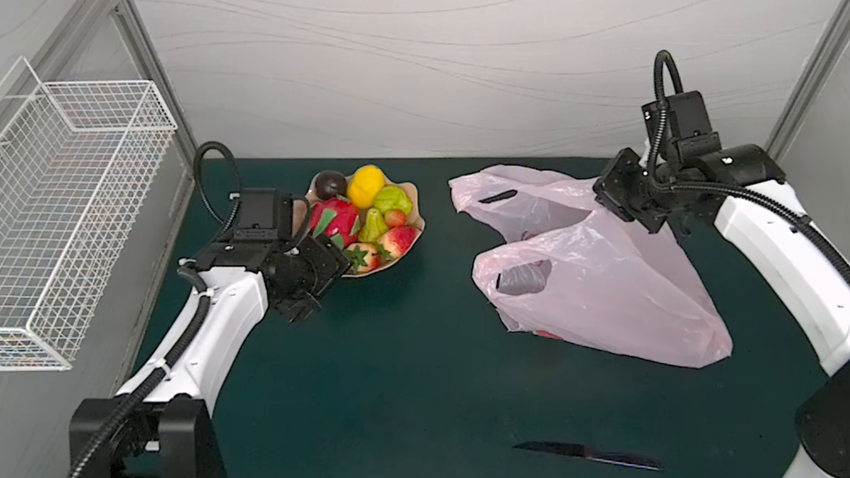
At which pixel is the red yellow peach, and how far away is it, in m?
(402, 236), 1.030 m
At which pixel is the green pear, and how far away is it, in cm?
(373, 230), 104.4 cm
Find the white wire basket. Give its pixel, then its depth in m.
(71, 165), 0.789 m
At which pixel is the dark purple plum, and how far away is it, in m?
(330, 185), 1.091 m
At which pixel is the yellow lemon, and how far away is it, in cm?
(367, 183), 109.6 cm
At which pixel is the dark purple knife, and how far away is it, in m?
(598, 455), 0.869 m
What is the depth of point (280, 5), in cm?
100.4
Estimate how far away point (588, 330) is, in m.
0.912
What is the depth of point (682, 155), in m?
0.646
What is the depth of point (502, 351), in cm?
96.5
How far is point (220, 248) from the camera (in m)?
0.637
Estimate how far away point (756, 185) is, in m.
0.578
